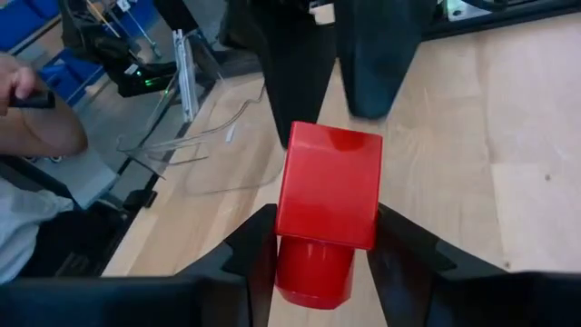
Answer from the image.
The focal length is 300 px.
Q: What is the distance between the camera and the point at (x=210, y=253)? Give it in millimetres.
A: About 67mm
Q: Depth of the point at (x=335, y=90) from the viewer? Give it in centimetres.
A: About 41.5cm
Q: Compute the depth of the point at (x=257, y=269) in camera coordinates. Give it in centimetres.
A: About 6.8cm
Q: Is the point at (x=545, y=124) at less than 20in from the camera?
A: Yes
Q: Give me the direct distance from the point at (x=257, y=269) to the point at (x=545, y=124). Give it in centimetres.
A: About 31.9cm
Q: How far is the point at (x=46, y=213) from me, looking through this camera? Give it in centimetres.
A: About 68.8cm
